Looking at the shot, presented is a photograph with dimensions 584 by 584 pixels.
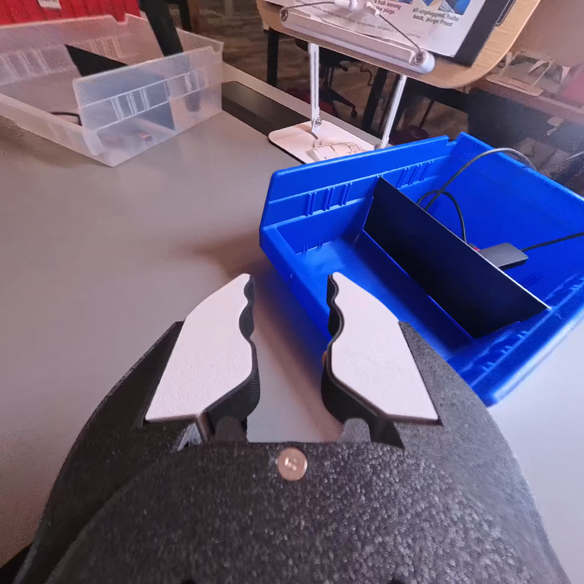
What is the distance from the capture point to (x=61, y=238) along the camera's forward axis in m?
0.27

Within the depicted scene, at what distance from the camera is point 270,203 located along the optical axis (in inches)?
8.78

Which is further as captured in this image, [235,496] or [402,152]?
[402,152]

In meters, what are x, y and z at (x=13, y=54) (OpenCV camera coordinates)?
(-0.402, -0.344, 0.354)

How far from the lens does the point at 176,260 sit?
0.27 metres

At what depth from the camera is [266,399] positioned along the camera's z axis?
201mm

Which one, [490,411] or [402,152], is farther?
[402,152]

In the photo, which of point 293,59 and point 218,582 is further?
point 293,59

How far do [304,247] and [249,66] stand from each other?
12.913 ft

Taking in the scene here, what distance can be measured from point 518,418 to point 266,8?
570mm

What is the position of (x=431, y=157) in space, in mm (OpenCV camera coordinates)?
(176, -170, 309)

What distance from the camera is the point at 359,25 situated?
11.68 inches

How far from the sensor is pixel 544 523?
17.6 cm

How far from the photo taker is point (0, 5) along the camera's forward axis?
52.5 cm

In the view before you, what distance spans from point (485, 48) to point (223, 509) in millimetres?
422

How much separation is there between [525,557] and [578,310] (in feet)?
0.64

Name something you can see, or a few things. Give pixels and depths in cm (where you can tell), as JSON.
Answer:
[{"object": "clear bin", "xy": [142, 95]}, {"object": "blue bin", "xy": [316, 196], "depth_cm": 24.6}, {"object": "small black hub", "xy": [502, 254], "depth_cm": 27.7}]

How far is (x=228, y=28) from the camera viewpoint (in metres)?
3.97
